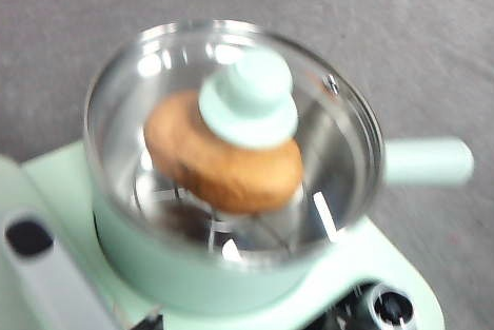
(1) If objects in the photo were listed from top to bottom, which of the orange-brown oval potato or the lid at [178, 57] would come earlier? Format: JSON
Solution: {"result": "the lid"}
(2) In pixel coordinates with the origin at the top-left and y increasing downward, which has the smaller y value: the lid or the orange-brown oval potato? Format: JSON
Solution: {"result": "the lid"}
